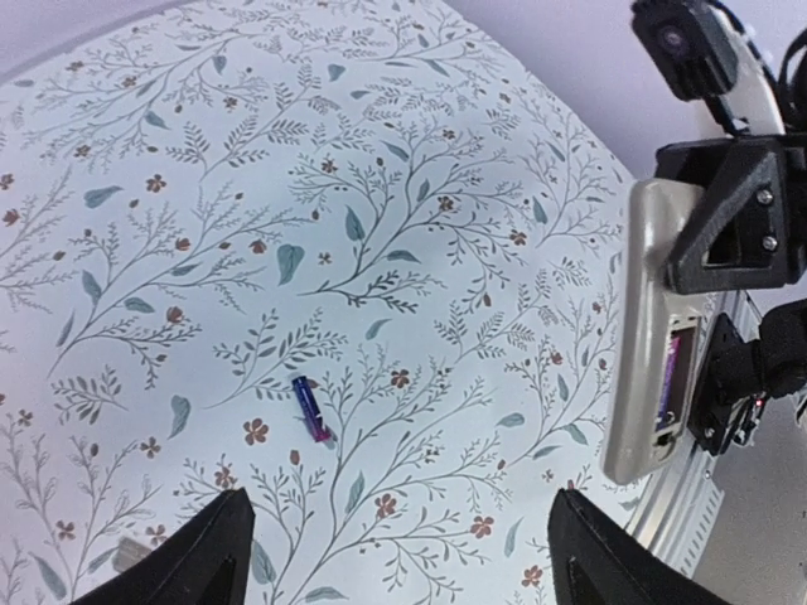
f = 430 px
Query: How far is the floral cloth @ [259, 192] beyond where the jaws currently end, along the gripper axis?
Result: approx. 25.7 cm
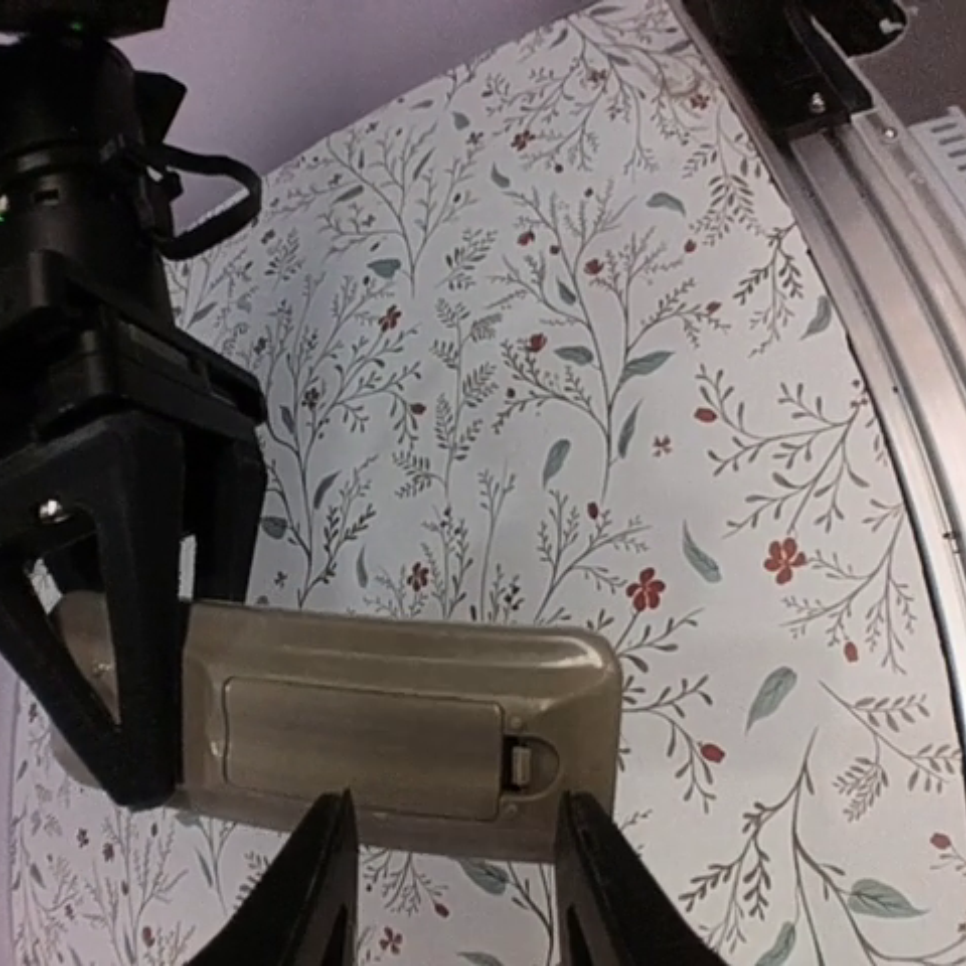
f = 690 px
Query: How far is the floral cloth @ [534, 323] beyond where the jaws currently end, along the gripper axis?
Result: approx. 32.2 cm
